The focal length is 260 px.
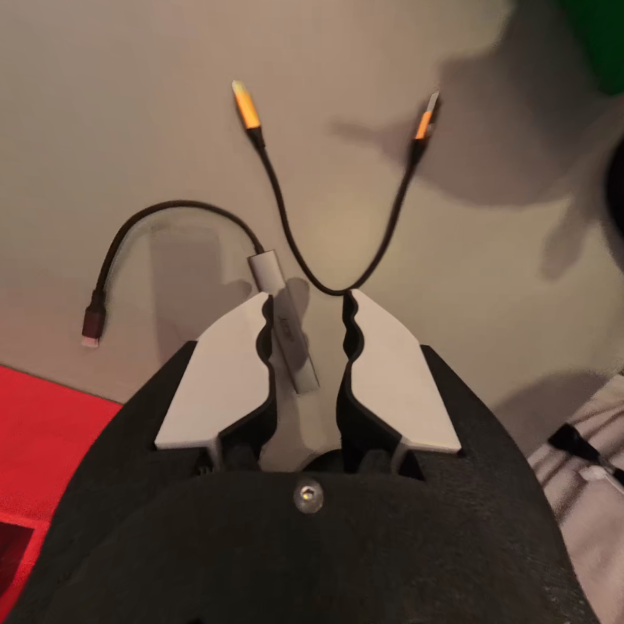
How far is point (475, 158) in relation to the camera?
203 millimetres

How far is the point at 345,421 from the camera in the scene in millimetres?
73

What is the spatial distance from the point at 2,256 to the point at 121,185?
0.095 metres

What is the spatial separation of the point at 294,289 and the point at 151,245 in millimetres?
108

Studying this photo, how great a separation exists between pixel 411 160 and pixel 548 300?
0.184 metres

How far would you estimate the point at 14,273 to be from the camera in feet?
0.594

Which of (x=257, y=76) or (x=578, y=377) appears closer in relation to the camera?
(x=257, y=76)

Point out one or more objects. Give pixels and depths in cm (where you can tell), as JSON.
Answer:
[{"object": "red bin", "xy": [44, 422], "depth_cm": 16.5}, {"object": "table", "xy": [135, 135], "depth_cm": 17.1}, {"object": "grey hub", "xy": [286, 324], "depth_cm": 20.9}, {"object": "black cable", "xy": [337, 291]}]

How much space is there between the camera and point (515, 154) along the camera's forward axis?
20.6 centimetres

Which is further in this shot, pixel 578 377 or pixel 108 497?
pixel 578 377

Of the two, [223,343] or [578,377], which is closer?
[223,343]

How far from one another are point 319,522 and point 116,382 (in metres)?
0.229

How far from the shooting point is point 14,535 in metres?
0.214

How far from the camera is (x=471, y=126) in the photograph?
0.647 feet

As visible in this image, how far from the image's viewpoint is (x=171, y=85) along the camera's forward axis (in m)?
0.167

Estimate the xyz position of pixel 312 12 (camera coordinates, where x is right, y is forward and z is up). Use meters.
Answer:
(0.001, 0.168, 0.192)

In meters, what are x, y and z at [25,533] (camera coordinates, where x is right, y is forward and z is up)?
(-0.238, 0.217, -0.184)

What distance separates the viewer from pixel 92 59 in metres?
0.159
